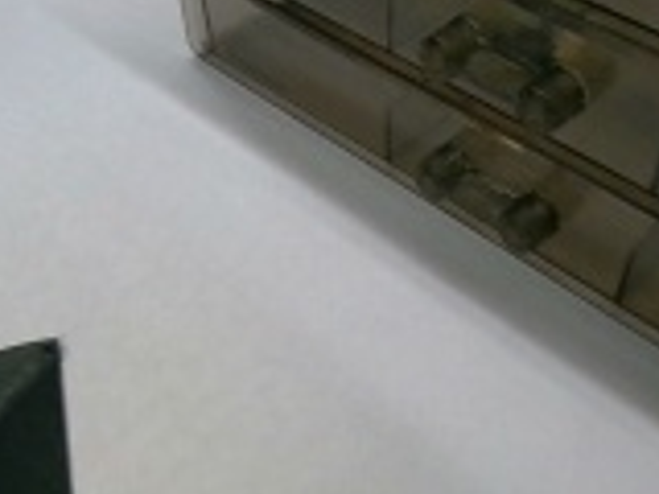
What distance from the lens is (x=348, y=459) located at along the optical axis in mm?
185

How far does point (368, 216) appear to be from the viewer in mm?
232

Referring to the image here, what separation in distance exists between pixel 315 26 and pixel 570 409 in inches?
4.45

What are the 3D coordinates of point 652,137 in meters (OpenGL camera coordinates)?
(0.062, 0.021, -0.174)

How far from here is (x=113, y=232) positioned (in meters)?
0.234

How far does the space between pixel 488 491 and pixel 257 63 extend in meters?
0.140

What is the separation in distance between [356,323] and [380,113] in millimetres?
55

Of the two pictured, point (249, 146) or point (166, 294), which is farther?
point (249, 146)

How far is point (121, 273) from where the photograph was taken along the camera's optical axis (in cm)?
22.4

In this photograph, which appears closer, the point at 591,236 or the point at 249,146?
the point at 591,236

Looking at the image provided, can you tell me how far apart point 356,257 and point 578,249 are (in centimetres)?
5.3

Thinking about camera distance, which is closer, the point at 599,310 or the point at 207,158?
the point at 599,310

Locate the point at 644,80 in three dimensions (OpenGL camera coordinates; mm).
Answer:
(58, 30, -169)

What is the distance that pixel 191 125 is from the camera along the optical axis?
26.1 cm

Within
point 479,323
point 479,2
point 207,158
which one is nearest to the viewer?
point 479,2

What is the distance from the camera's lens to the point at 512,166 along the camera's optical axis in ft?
0.672

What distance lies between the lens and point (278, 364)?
20.3 centimetres

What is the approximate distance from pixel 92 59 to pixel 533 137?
5.98 inches

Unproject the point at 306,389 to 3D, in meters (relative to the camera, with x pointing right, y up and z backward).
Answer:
(-0.005, -0.032, -0.198)

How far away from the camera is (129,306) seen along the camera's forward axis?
21.7 cm

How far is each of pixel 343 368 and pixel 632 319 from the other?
2.59 inches

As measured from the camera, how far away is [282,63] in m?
0.251

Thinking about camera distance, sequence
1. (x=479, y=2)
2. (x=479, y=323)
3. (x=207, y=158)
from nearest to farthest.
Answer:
(x=479, y=2) < (x=479, y=323) < (x=207, y=158)
